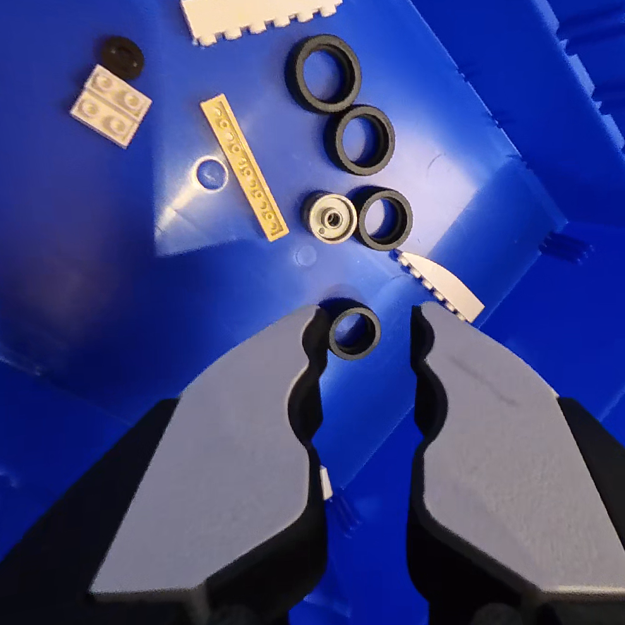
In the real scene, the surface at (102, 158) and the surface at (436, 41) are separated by 122 millimetres, point to point.
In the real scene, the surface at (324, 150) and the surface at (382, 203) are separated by 30 millimetres, point to point.
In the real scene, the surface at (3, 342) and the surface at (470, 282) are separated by 177 millimetres, point to point.
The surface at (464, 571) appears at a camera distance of 64 millimetres.
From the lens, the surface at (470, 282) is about 221 millimetres away.
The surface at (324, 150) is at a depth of 188 millimetres.
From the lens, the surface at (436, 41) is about 187 millimetres away.
